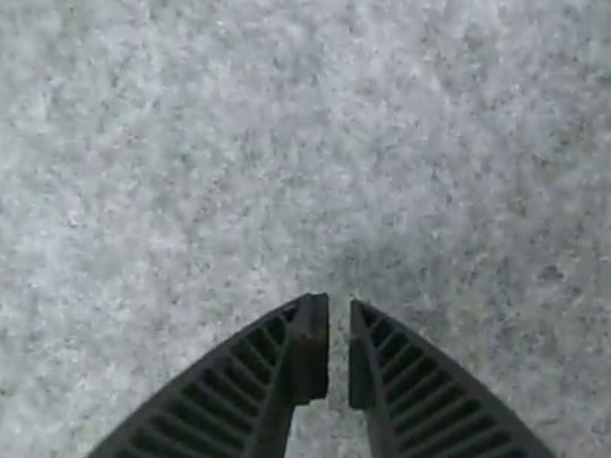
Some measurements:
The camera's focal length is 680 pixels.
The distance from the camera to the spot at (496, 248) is 5.4 in.
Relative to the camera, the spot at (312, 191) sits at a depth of 5.6 in.
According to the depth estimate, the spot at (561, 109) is 5.3 in from the camera.
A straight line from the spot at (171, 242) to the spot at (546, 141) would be 3.2 in long.
